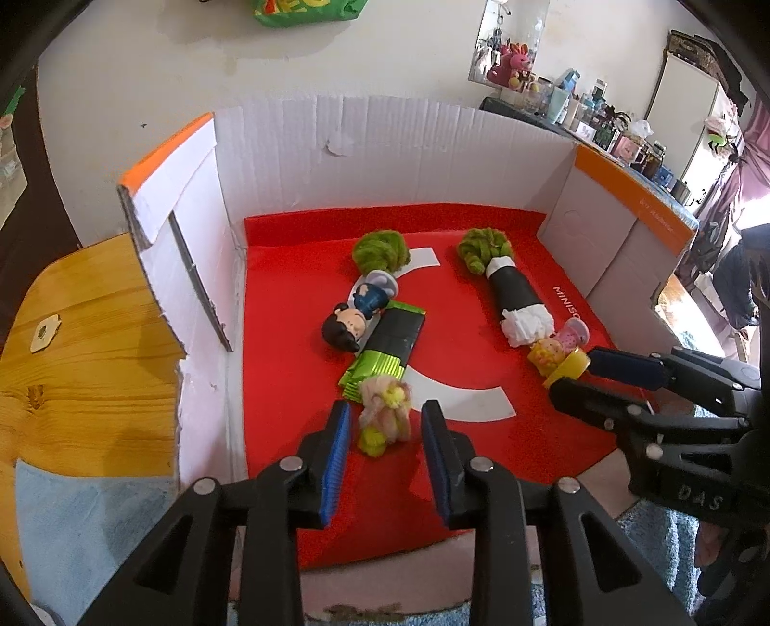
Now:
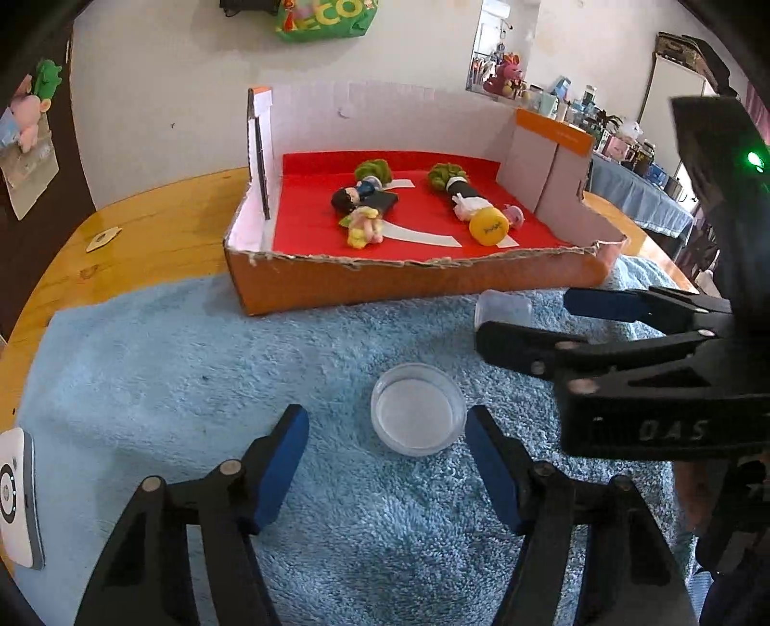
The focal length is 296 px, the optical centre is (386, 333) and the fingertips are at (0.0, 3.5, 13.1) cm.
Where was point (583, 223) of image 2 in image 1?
[652, 334]
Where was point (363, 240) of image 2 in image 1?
[382, 446]
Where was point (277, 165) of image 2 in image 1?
[237, 234]
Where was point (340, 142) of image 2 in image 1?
[329, 194]
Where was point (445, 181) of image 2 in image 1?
[486, 263]
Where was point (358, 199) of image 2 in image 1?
[363, 327]
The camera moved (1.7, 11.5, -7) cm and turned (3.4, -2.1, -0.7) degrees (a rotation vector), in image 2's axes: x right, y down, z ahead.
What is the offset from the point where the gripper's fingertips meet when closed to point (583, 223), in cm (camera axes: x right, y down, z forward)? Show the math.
Same point in image 1: (652, 334)
Lens distortion: too large to triangulate
Estimated depth ≈ 21.2 cm
Right of the camera ≈ 18.0 cm
Down from the camera ≈ -10.1 cm
Offset = (right, down, depth) - fingertips = (18.0, -10.1, 21.2) - (0.0, 3.5, 13.1) = (18.0, -13.6, 8.1) cm
Would the fingertips close on that exact spot? no
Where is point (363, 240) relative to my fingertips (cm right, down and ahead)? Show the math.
Same point in image 1: (382, 446)
Lens distortion: small
Without the rotation = (382, 446) rotated by (-3.4, 2.1, 0.7) degrees = (391, 467)
Disparity in y = 467 - 240 = 227 px
Pixels from centre = 467 - 333 = 134 px
Depth = (focal length * move down - pixels from centre * move ahead) / disparity = (296 * 11.5 - 134 * (-7)) / 227 = (3404 - (-938)) / 227 = 4342 / 227 = 19.1 cm
Right of the camera ≈ -1.5 cm
Down from the camera ≈ -6.3 cm
Offset = (right, down, depth) - fingertips = (-1.5, -6.3, 19.1) - (0.0, 3.5, 13.1) = (-1.5, -9.8, 6.0) cm
Would the fingertips close on that exact spot? no
